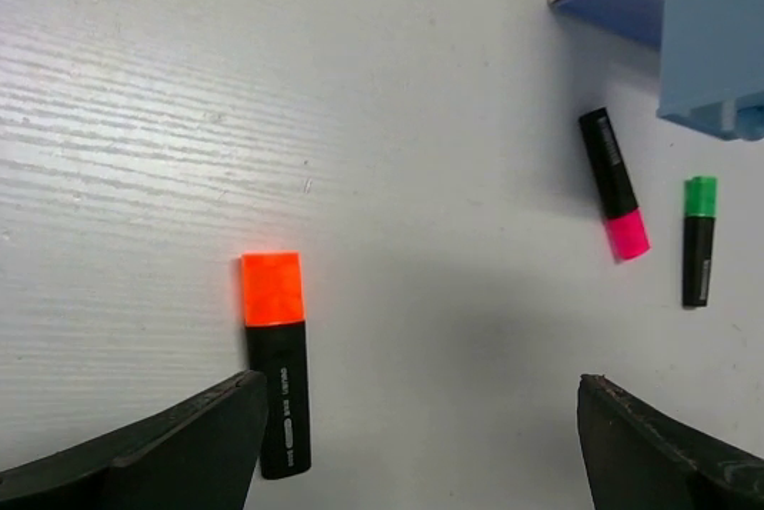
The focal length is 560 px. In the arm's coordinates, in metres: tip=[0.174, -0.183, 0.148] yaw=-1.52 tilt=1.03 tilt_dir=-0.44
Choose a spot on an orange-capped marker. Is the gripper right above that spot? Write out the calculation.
Orange-capped marker: pixel (274, 360)
Going straight down, the gripper lands at: (256, 355)
Error right in the picture ≈ 0.008 m
Error up in the picture ≈ -0.002 m
Picture right, in the arm's axes = (cos(yaw), sin(yaw)) = (cos(-1.52), sin(-1.52)) = (0.051, -0.999)
Picture up, in the arm's axes = (-sin(yaw), cos(yaw)) = (0.999, 0.051)
Move = error right × picture right + error up × picture up = 0.008 × (0.051, -0.999) + (-0.002) × (0.999, 0.051) = (-0.002, -0.008) m
Target = tip + move = (0.174, -0.183) + (-0.002, -0.008) = (0.172, -0.191) m
Distance to move = √((-0.002)² + (-0.008)²) = 0.008 m
Lined up (within 0.02 m)? 0.008 < 0.02, so yes
